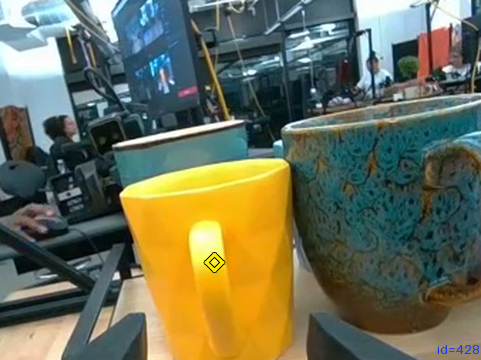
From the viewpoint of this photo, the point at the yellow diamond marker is 18.4 cm away.
